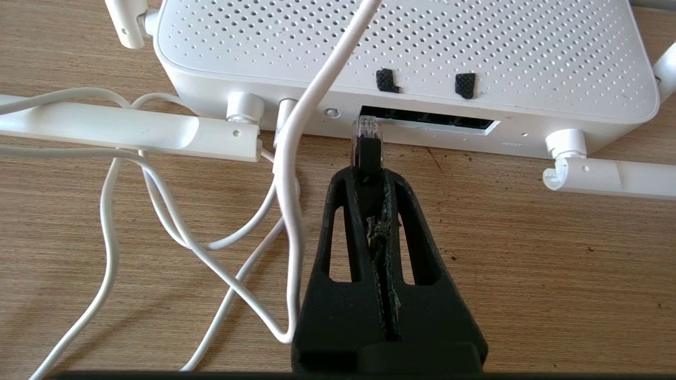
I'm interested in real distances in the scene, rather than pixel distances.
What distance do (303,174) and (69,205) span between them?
3.90 inches

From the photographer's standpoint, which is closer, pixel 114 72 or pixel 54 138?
pixel 54 138

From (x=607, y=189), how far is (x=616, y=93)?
1.63 inches

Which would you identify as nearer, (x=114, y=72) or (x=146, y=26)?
(x=146, y=26)

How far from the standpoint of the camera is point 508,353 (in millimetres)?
136

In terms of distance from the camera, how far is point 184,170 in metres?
0.154

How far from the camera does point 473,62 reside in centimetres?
14.2

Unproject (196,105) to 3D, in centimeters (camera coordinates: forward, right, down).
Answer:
(14.9, -6.1, -3.9)

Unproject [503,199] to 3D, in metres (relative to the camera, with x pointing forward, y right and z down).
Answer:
(0.162, 0.079, 0.002)

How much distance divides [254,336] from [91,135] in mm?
96

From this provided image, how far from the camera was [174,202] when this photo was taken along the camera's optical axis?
0.440 feet

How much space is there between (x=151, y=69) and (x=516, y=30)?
0.563ft

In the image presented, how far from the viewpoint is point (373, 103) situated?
0.138 m

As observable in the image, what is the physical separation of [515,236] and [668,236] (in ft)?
0.249

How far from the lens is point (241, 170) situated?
0.156 meters

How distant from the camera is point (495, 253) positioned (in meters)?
0.152

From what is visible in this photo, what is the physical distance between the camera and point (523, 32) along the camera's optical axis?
14.9 centimetres

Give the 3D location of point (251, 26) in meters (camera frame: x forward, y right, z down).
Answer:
(0.138, -0.034, -0.068)

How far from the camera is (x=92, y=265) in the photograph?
137mm

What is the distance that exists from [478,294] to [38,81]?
0.223 m

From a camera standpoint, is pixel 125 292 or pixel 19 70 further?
pixel 19 70
